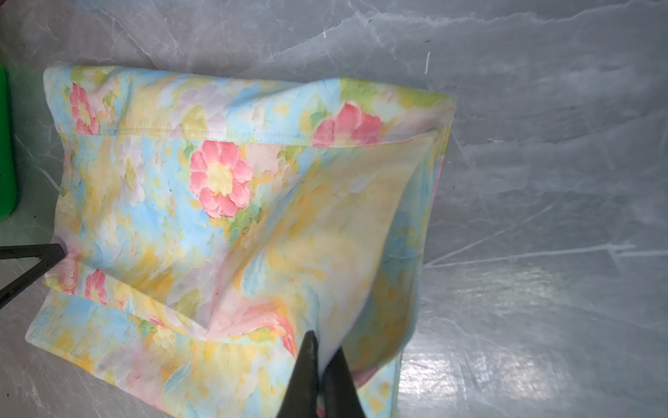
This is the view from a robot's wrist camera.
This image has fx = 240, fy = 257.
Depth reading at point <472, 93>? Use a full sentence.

Seen from the camera, point <472, 93> lies at a depth of 13.8 cm.

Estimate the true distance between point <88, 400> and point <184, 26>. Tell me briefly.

The 3D distance between point <88, 400> and point <184, 26> comes to 35.9 cm.

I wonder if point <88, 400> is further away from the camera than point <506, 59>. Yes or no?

yes

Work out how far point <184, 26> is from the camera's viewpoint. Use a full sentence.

From the viewpoint of this photo, point <184, 26> is 19.9 cm away.

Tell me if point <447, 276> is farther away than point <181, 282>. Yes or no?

no

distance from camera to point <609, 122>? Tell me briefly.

Measured from the camera, point <609, 122> is 12.2 cm away.

